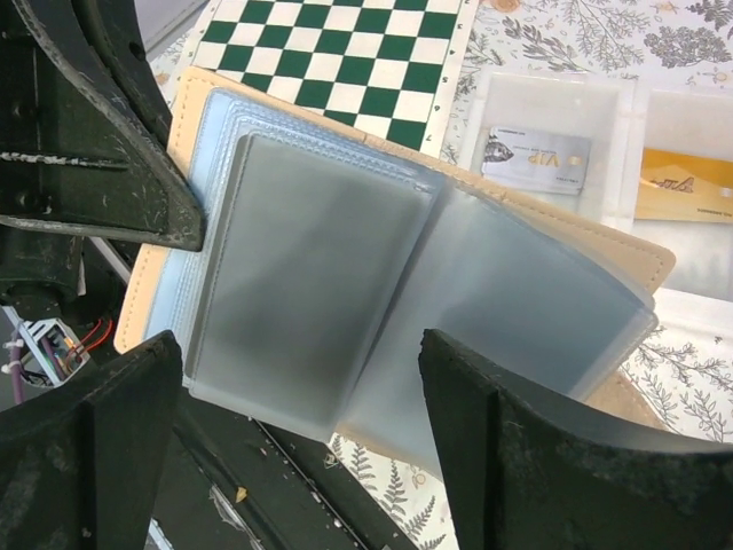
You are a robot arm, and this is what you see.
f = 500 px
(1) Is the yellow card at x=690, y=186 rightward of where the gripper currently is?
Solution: Yes.
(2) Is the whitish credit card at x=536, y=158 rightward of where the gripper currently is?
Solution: Yes.
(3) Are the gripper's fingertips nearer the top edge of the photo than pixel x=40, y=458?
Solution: Yes.
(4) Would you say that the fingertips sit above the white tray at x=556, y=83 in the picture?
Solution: No.
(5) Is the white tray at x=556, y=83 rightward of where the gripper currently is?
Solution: Yes.
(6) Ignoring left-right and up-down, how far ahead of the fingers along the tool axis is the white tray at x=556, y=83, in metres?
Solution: Approx. 0.309 m.
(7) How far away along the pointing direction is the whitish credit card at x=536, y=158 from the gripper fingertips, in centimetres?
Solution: 30.0 cm ahead.
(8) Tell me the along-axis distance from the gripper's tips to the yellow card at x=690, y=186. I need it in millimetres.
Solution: The yellow card at x=690, y=186 is 252 mm ahead.
